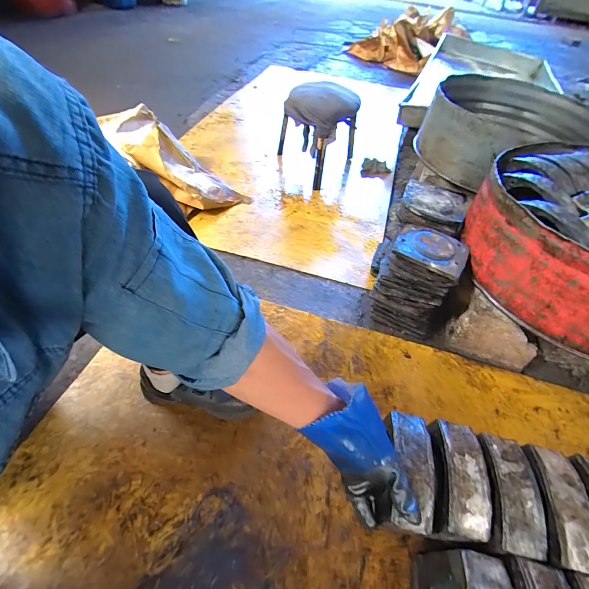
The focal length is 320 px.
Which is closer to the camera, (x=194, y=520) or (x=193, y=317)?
(x=193, y=317)

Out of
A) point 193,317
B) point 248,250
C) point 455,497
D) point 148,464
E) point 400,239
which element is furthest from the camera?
point 248,250

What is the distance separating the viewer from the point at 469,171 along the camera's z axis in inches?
37.52

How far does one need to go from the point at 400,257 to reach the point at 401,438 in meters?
0.392

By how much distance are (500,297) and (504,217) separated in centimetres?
17.0

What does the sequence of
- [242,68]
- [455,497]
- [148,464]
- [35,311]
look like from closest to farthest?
[35,311] < [455,497] < [148,464] < [242,68]

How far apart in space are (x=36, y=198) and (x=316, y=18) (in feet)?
7.097

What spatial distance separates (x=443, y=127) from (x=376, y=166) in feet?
1.425

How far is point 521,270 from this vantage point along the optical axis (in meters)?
0.629

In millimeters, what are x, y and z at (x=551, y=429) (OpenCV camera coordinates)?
(591, 311, 725)

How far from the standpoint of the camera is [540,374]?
853 mm

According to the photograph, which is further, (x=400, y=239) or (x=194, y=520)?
(x=400, y=239)

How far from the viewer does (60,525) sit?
55.2cm

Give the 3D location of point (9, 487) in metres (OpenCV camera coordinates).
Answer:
(-0.526, 0.356, 0.581)

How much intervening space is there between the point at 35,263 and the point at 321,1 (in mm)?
2184

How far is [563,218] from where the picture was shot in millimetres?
591

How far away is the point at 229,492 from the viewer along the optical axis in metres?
0.605

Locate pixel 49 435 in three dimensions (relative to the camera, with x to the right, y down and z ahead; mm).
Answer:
(-498, 287, 641)

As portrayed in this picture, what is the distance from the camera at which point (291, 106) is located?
3.738ft

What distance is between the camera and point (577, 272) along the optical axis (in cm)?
55.2

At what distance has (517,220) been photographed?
23.81 inches

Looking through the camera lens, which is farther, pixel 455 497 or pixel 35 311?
pixel 455 497

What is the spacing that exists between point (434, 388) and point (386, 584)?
394 mm
